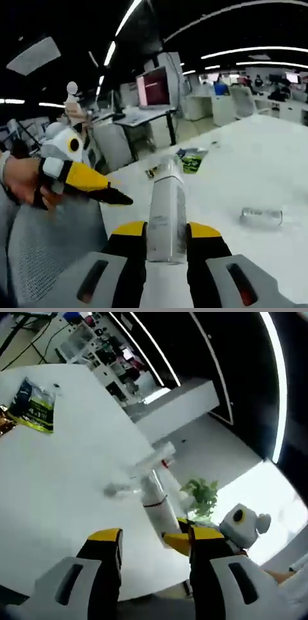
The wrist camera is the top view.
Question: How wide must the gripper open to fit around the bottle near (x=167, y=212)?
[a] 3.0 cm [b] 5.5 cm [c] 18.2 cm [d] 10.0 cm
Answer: a

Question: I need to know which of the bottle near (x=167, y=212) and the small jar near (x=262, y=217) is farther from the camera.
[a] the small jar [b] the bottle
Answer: a

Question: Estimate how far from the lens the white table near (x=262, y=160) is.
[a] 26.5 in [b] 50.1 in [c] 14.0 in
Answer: c

